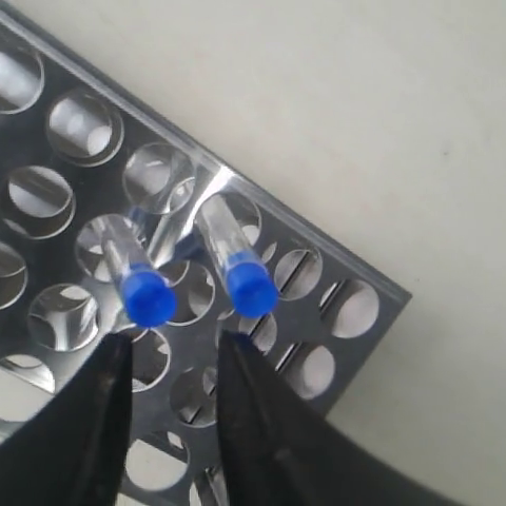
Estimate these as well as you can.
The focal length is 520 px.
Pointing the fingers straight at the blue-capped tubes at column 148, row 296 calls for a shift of 7 millimetres left and 13 millimetres up.
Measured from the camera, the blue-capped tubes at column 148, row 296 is 125 millimetres away.
